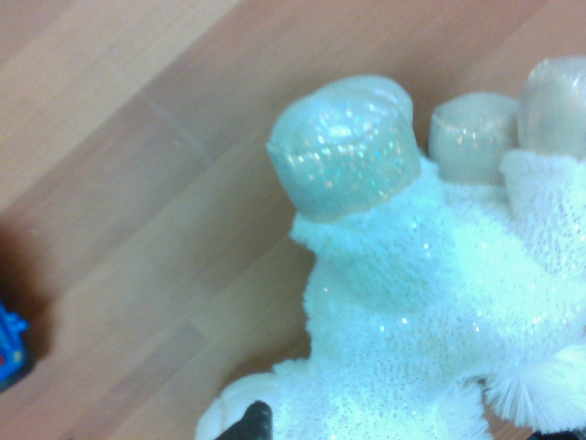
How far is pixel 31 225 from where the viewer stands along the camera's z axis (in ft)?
0.73

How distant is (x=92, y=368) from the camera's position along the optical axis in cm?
22.4

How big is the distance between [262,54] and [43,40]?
87 mm

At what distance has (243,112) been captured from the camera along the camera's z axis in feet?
0.74

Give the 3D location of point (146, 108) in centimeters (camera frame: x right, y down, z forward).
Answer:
(-6.0, -4.3, 22.4)

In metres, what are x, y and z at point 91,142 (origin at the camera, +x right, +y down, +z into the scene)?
(-0.082, -0.029, 0.225)

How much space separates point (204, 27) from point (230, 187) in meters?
0.06

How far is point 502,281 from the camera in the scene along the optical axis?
16.7 centimetres

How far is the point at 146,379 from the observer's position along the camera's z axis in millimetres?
226

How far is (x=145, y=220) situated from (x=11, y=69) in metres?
0.08

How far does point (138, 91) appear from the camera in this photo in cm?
22.3

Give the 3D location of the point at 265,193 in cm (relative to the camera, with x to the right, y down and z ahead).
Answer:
(-1.2, -0.9, 23.0)

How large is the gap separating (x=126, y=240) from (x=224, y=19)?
0.318 ft

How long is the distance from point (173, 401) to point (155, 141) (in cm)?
10.6

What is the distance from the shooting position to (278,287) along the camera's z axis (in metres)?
0.23

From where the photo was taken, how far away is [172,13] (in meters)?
0.22

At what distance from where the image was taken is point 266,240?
0.23 meters

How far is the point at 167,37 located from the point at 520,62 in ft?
0.47
